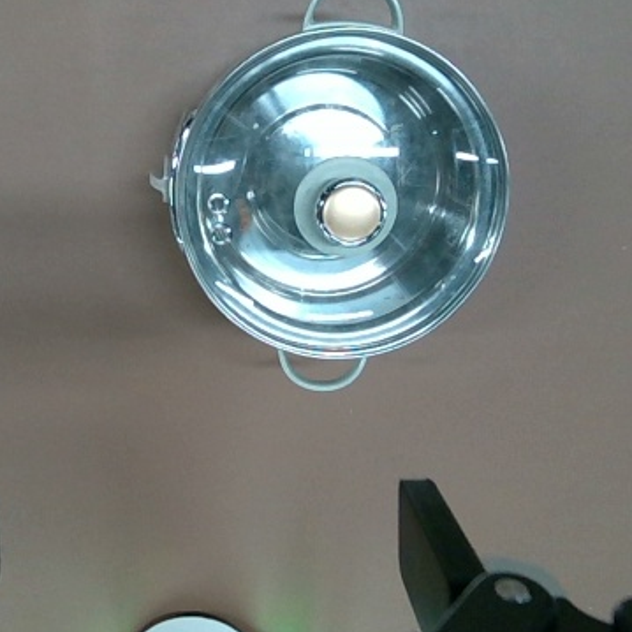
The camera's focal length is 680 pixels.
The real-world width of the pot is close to 9.6 inches.
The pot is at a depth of 17.8 inches.
